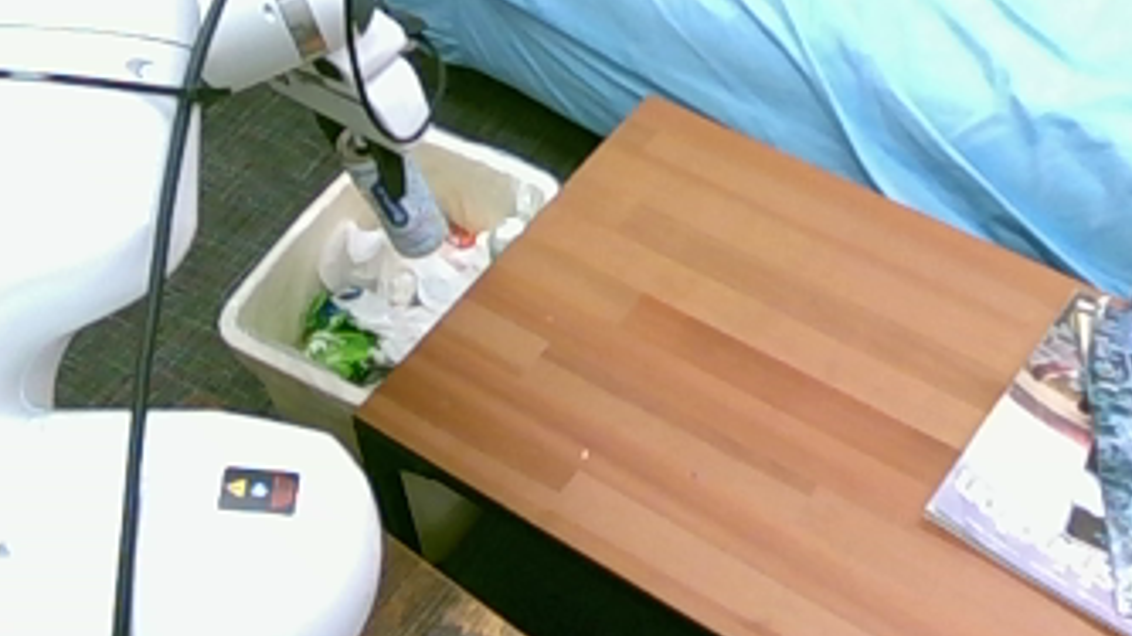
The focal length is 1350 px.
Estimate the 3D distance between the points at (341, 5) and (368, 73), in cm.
11.1
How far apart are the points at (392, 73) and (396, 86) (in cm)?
1.1
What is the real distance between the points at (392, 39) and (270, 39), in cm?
13.9
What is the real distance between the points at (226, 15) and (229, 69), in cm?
4.0
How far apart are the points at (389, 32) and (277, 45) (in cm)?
13.5
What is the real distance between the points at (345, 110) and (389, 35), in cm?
9.7
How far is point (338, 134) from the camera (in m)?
1.224
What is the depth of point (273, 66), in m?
0.985
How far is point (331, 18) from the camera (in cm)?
97.7
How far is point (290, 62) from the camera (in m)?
0.991
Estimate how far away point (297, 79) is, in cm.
117.9
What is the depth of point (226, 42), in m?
0.956
